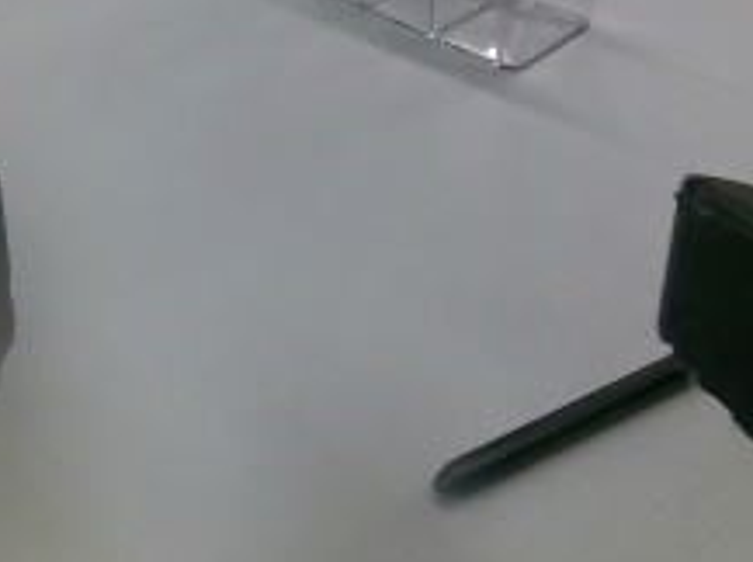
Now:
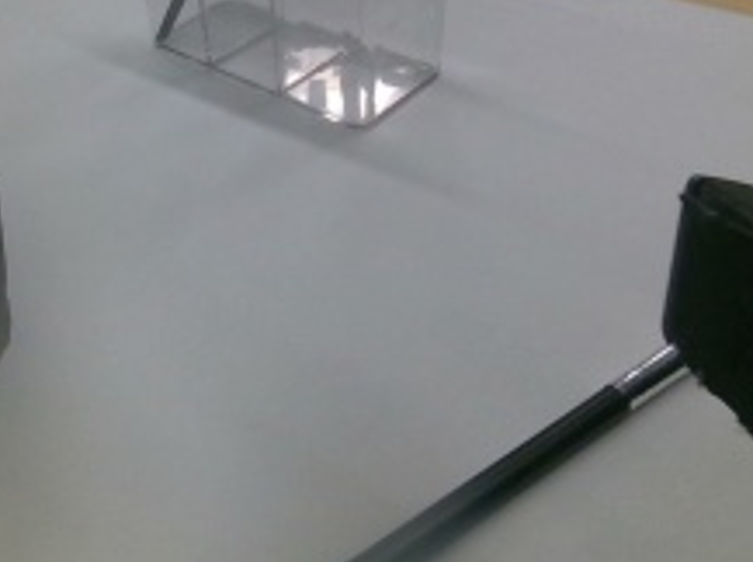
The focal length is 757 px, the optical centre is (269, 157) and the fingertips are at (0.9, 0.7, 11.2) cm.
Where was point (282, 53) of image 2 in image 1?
out of view
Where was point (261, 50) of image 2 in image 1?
out of view
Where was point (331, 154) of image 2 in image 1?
[478, 93]
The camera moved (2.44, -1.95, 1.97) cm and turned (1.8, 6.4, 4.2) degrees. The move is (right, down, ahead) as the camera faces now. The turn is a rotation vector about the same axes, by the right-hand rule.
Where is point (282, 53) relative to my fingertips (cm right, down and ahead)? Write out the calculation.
In image 1: out of view, so can't triangulate
Depth ≈ 29.4 cm
Right of the camera = (x − centre x) × depth ÷ focal length = (282 − 269) × 29.4 ÷ 757 = 0.5 cm
Down from the camera = (y − centre y) × depth ÷ focal length = (53 − 157) × 29.4 ÷ 757 = -4.0 cm
Offset = (right, down, depth) − fingertips = (0.5, -4.0, 29.4) − (0.9, 0.7, 11.2) = (-0.4, -4.7, 18.2) cm
Between the fingers? no
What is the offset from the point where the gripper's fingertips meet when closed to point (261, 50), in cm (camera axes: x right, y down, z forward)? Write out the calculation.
In image 1: out of view, so can't triangulate
Depth ≈ 30.2 cm
Right of the camera = (x − centre x) × depth ÷ focal length = (261 − 269) × 30.2 ÷ 757 = -0.3 cm
Down from the camera = (y − centre y) × depth ÷ focal length = (50 − 157) × 30.2 ÷ 757 = -4.3 cm
Offset = (right, down, depth) − fingertips = (-0.3, -4.3, 30.2) − (0.9, 0.7, 11.2) = (-1.2, -5.0, 19.0) cm
Between the fingers? no
